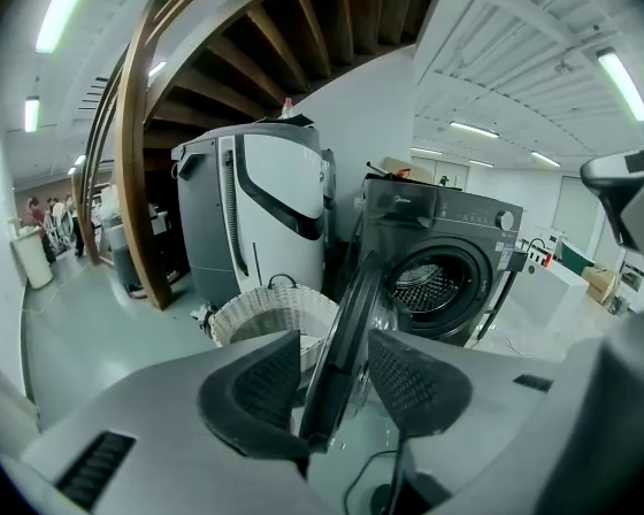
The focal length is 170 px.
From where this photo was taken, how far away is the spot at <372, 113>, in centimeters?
around 153.3 centimeters

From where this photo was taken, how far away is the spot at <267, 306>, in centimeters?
around 80.2 centimeters

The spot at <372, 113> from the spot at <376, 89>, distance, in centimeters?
around 30.2 centimeters

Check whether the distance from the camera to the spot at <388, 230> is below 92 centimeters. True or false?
true

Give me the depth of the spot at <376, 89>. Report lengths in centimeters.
around 139.1 centimeters

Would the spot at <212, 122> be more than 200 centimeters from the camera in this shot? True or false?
false

